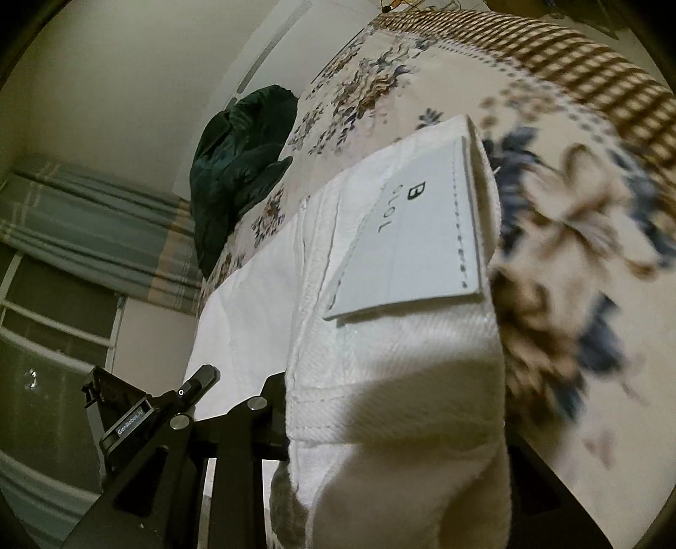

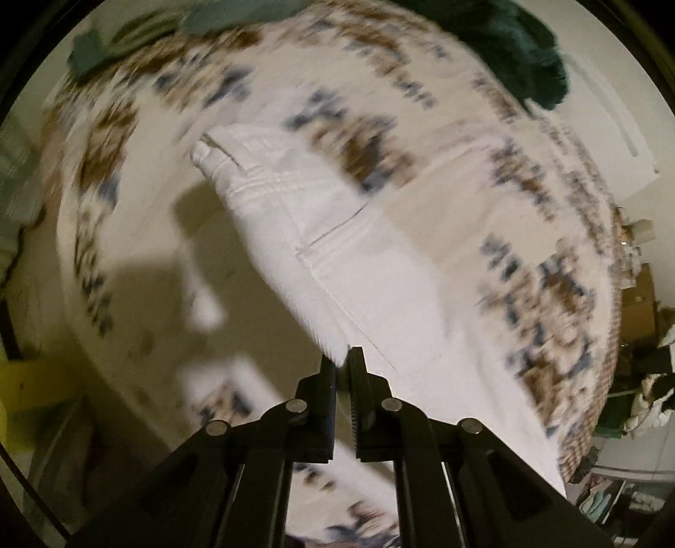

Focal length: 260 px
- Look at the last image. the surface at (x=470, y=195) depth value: 0.355 metres.
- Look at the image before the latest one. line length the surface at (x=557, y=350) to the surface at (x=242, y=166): 1.295 metres.
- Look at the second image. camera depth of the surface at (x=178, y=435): 0.236 metres.
